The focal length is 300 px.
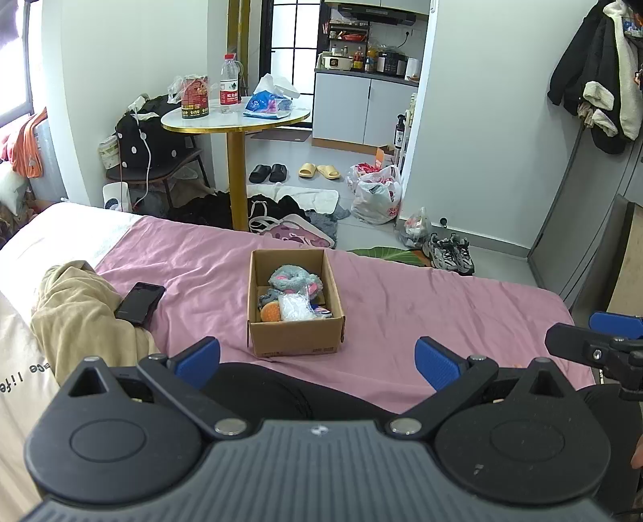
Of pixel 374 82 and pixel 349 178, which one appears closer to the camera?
pixel 349 178

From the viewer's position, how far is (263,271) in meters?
0.615

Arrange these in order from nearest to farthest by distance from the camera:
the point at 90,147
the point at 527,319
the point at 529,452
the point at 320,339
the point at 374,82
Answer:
the point at 529,452
the point at 320,339
the point at 527,319
the point at 90,147
the point at 374,82

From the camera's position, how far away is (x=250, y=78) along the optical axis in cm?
269.8

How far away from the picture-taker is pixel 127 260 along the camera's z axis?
65.7 cm

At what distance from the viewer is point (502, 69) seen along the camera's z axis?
37.76 inches

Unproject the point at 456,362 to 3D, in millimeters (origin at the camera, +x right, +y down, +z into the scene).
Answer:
(50, 35, 97)

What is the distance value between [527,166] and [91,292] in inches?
71.48

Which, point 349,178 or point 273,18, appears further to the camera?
point 273,18

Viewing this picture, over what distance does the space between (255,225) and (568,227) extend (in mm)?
1662

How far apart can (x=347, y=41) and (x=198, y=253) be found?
2.668 m

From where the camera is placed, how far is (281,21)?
2.264 m

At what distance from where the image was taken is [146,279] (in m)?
0.620

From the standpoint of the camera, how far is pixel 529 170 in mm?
1239

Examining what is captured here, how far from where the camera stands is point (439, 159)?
1359mm

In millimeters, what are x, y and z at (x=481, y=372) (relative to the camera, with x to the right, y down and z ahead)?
(52, 33, 80)

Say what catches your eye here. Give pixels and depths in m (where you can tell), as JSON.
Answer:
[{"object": "open cardboard box", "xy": [295, 301], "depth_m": 0.506}, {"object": "beige garment", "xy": [76, 313], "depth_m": 0.347}, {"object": "bed", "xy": [422, 305], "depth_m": 0.619}, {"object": "black phone", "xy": [140, 302], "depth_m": 0.538}, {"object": "round counter", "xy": [235, 117], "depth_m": 0.858}, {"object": "water bottle", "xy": [229, 84]}]

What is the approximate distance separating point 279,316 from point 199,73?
1.457 metres
